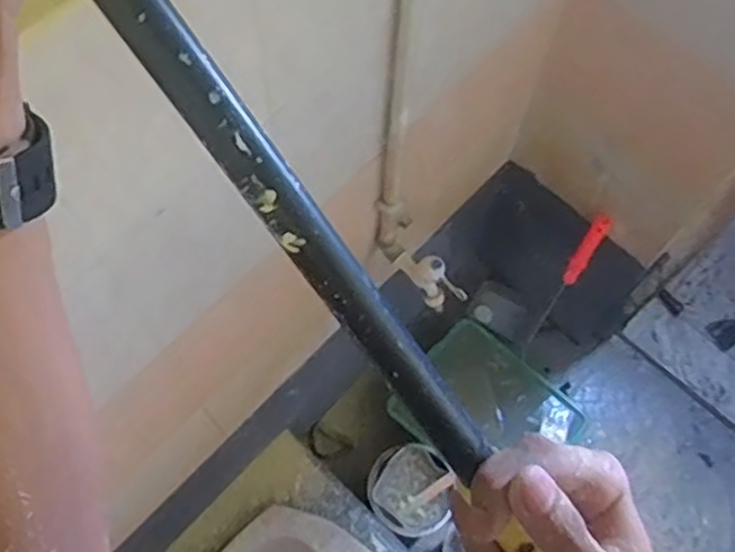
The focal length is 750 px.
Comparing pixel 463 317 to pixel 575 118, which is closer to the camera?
pixel 575 118

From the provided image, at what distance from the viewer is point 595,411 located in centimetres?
189.5

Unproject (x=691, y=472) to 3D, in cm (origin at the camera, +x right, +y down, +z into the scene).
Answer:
(81.3, 49.2, 187.1)

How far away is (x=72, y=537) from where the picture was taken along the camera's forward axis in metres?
0.323

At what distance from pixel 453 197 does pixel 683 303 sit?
3.000 feet

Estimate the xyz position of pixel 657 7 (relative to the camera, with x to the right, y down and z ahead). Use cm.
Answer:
(42.5, -39.3, 109.2)

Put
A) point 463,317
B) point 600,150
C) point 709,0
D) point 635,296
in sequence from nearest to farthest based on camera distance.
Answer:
point 709,0, point 600,150, point 635,296, point 463,317

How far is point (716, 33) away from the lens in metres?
1.066

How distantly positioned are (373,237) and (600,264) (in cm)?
64.7

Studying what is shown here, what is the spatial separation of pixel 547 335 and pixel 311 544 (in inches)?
33.08

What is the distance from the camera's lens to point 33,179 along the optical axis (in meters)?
0.242

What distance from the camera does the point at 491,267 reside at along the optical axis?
1.938 metres

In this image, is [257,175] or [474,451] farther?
[474,451]

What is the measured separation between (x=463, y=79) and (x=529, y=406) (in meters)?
0.833

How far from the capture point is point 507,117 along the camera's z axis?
4.507 ft

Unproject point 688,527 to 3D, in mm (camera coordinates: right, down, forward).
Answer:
(782, 613, 1820)

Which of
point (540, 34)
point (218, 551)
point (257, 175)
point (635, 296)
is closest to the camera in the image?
point (257, 175)

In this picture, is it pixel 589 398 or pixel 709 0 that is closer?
pixel 709 0

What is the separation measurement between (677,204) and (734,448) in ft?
2.824

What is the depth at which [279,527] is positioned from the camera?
4.935 ft

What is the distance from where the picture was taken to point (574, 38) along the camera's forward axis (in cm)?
120.5

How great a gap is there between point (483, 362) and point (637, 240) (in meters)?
0.468

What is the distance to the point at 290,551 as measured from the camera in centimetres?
151.0
